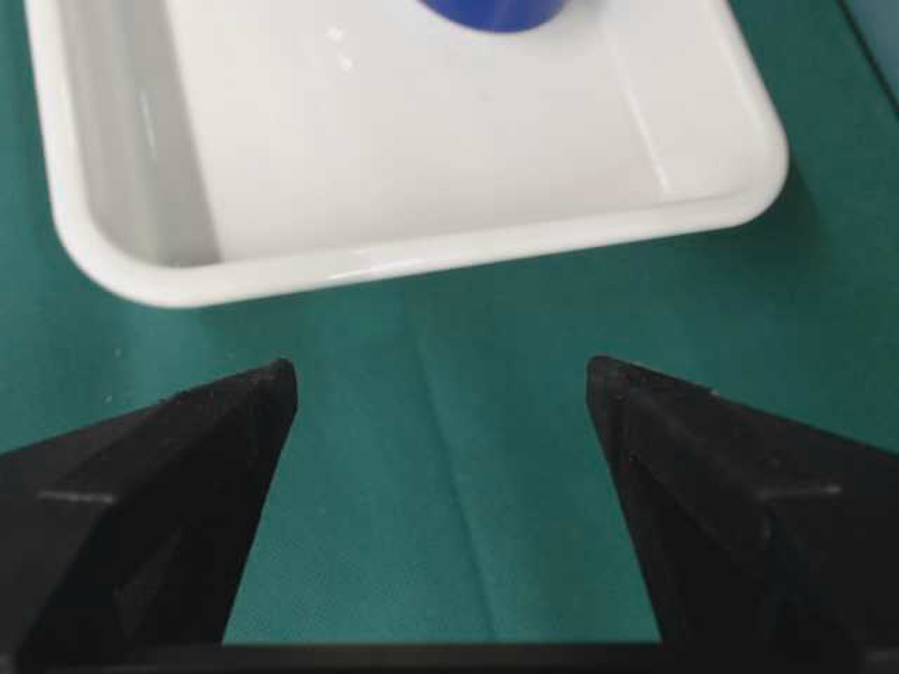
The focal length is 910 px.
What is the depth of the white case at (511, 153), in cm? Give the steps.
True size ≈ 22.4 cm
Edges: (45, 153), (788, 153)
Size in pixels = 788 - 45 = 743 px
Distance = focal length × true size / size in pixels = 910 × 22.4 / 743 = 27.4 cm
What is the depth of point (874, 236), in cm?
34.5
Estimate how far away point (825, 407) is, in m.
0.314
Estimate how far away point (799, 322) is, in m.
0.324
